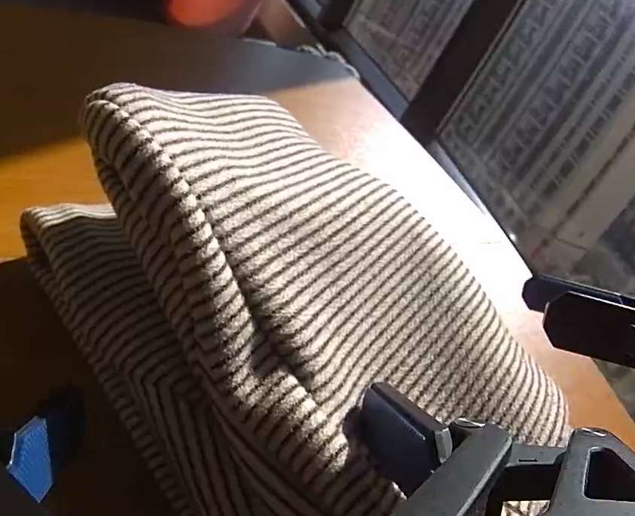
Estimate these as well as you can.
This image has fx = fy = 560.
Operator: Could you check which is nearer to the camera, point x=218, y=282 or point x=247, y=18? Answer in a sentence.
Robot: In this photo, of point x=218, y=282 and point x=247, y=18, the one closer to the camera is point x=218, y=282.
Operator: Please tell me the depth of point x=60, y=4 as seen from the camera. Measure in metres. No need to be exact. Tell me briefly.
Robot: Point x=60, y=4 lies at roughly 1.6 metres from the camera.
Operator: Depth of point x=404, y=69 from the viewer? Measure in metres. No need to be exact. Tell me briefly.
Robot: Point x=404, y=69 sits 1.6 metres from the camera.
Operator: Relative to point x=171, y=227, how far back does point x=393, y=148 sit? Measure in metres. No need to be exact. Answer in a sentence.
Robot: Point x=393, y=148 is farther from the camera than point x=171, y=227 by 0.4 metres.
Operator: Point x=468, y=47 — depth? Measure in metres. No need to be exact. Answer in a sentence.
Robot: Seen from the camera, point x=468, y=47 lies at a depth of 1.3 metres.
